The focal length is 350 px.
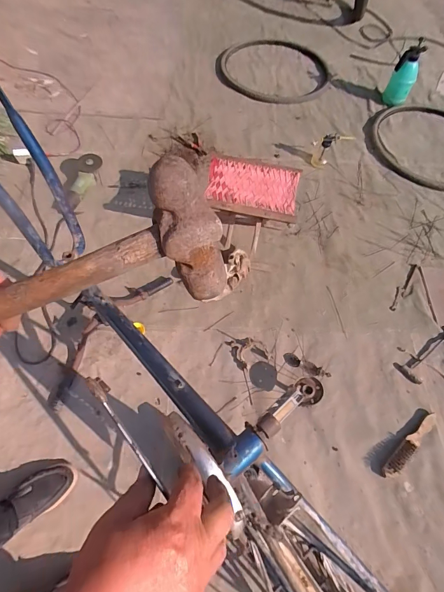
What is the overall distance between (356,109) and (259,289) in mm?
1086

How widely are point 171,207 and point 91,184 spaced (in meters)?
1.400

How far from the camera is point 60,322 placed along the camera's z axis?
3.994 feet

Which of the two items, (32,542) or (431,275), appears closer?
(32,542)

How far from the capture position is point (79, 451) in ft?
3.358

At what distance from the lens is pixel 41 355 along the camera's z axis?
113.5 cm

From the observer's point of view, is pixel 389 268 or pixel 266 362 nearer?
pixel 266 362

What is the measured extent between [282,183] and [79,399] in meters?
0.916

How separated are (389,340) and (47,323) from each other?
115.6cm

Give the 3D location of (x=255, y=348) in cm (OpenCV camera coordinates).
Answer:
(11.1, 17.4, 117.2)

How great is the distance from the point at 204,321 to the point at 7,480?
0.713 m

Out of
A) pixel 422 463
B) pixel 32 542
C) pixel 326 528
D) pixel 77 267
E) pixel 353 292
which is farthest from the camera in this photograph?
pixel 353 292

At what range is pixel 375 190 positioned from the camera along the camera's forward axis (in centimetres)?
151.2

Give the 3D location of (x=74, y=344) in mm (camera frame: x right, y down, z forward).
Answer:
(-481, 157, 1156)

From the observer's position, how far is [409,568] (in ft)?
3.036

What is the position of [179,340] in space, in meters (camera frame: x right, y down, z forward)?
(-0.144, 0.148, 1.188)

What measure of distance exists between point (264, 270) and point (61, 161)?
103.7 cm

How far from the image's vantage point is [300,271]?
4.331ft

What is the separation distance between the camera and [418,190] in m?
1.490

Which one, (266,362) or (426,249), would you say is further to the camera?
(426,249)

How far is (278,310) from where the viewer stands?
49.36 inches

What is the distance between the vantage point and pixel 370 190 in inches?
59.59

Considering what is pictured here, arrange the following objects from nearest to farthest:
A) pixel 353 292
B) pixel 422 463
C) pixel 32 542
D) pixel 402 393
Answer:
pixel 32 542
pixel 422 463
pixel 402 393
pixel 353 292
